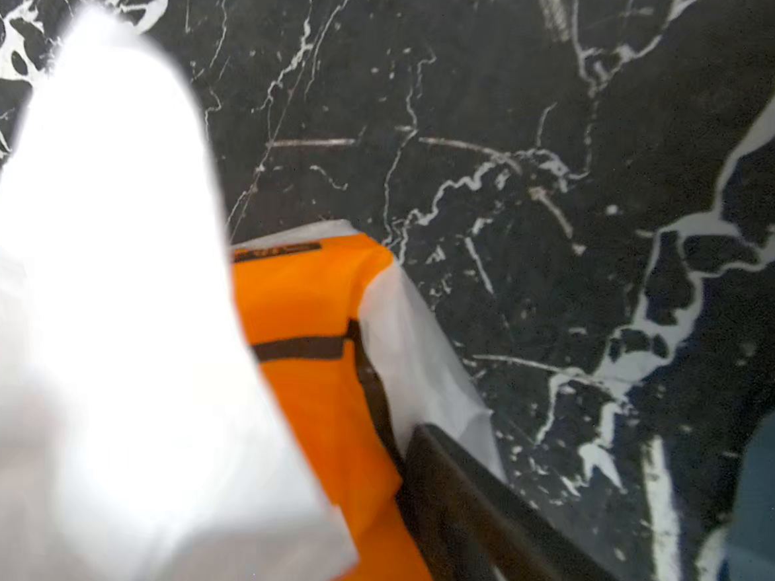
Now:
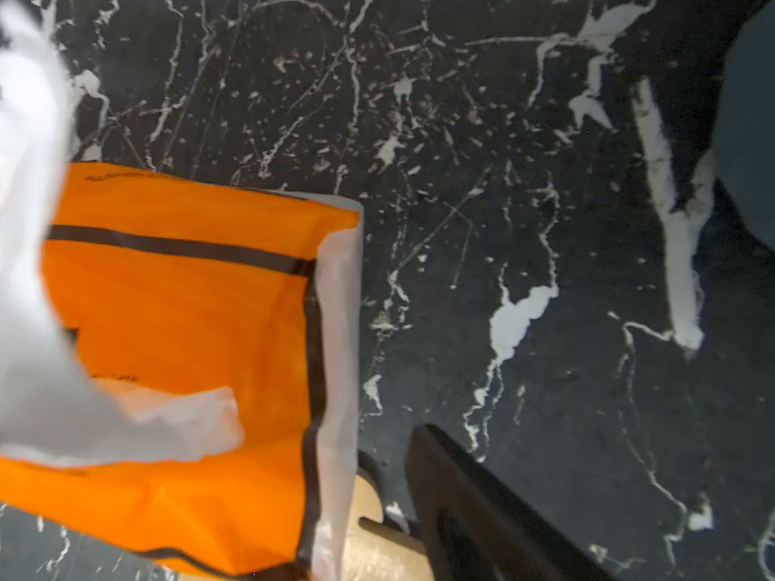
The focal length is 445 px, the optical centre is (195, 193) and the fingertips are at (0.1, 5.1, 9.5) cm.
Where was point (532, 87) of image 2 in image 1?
[542, 423]
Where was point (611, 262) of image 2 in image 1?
out of view
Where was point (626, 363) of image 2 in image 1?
out of view
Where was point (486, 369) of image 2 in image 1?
out of view
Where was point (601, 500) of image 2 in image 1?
out of view
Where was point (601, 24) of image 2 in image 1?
[618, 368]
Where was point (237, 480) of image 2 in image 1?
out of view
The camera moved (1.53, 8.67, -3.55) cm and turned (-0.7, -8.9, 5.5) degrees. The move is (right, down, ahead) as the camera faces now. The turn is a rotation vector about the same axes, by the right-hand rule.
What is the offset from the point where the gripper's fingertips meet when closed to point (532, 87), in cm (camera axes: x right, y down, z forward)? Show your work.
Match in image 1: (542, 423)
Lens distortion: small
With the camera's turn undone = (542, 423) rotated by (0.7, 8.9, -5.5) degrees = (692, 409)
Parallax in y = 409 - 87 = 322 px
Pixels from centre = 409 - 193 = 216 px
Depth = (focal length * move down - pixels from centre * move ahead) / parallax = (445 * 8.67 - 216 * (-3.55)) / 322 = (3858.15 - (-766.8)) / 322 = 4624.95 / 322 = 14.4 cm
Right of the camera: about 11.0 cm
Down from the camera: about -3.2 cm
From the fingertips = (right, down, depth) - fingertips = (11.0, -3.2, 14.4) - (0.1, 5.1, 9.5) = (10.9, -8.3, 4.9) cm
Is that point where the fingertips would close? no
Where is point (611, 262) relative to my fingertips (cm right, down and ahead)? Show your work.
Match in image 1: out of view, so can't triangulate
Estimated depth: about 14.6 cm
Right of the camera: about 13.8 cm
Down from the camera: about 2.1 cm
From the fingertips = (right, down, depth) - fingertips = (13.8, 2.1, 14.6) - (0.1, 5.1, 9.5) = (13.7, -3.0, 5.1) cm
Is that point where the fingertips would close? no
